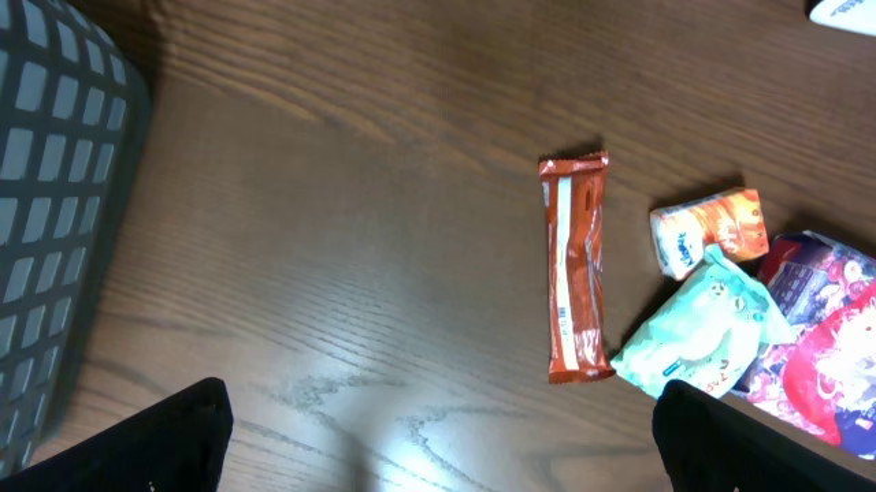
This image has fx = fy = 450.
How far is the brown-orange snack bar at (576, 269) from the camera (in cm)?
35.9
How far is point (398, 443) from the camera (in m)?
0.369
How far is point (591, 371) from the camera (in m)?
0.358
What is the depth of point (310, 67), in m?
0.342
